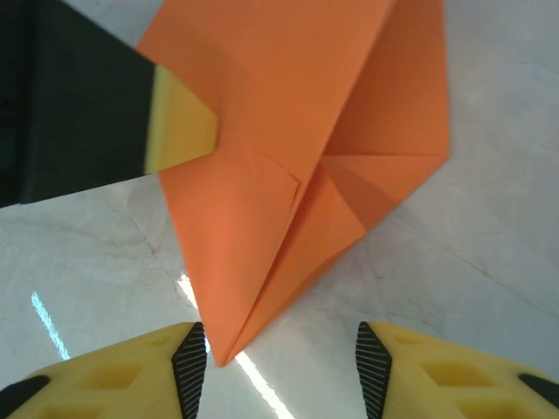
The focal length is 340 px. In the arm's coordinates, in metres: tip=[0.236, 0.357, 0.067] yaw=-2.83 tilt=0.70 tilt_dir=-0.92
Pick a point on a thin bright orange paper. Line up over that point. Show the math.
Thin bright orange paper: at (325, 92)
Going straight down, the gripper lands at: (316, 317)
Gap right in the picture ≈ 0.012 m
Gap up in the picture ≈ 0.086 m
Picture right, in the arm's axes = (cos(yaw), sin(yaw)) = (cos(-2.83), sin(-2.83)) = (-0.952, -0.307)
Picture up, in the arm's axes = (-sin(yaw), cos(yaw)) = (0.307, -0.952)
Move = gap right · picture right + gap up · picture up = 0.012 · (-0.952, -0.307) + 0.086 · (0.307, -0.952) = (0.015, -0.086) m
New position = tip + move = (0.236, 0.357) + (0.015, -0.086) = (0.251, 0.271) m
Length of the move = √(0.015² + (-0.086)²) = 0.087 m
Lined up before the move (within 0.02 m)? 0.087 ≥ 0.02, so no
